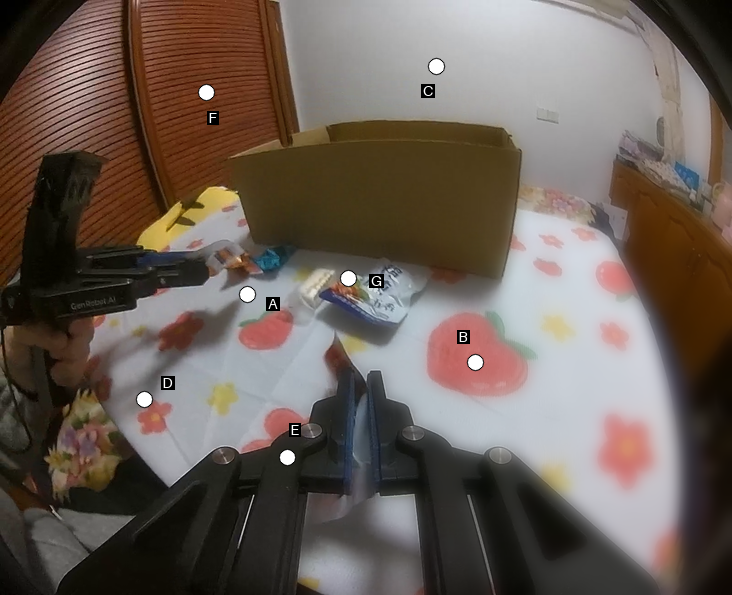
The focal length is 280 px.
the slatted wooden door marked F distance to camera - 0.691 m
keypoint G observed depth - 0.239 m
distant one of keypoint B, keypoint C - keypoint C
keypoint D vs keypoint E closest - keypoint E
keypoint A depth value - 0.265 m
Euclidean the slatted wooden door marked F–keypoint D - 1.055 m
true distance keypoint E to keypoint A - 0.223 m
